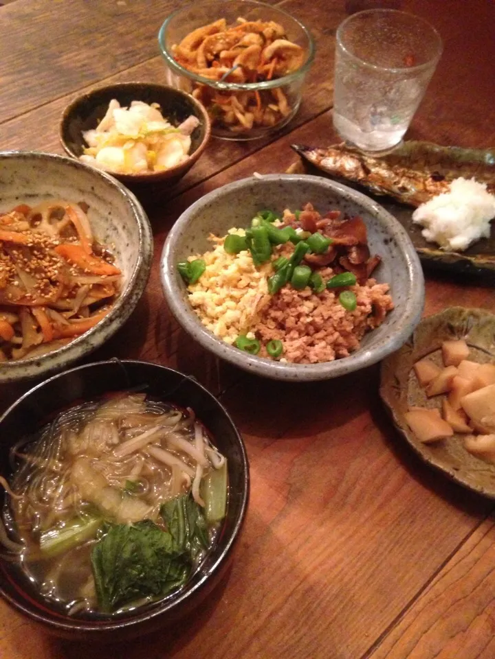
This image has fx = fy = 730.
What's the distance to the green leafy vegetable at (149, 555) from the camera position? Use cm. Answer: 33.6 cm
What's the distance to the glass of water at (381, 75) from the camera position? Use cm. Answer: 52.3 cm
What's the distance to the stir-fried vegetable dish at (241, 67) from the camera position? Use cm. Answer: 55.0 cm
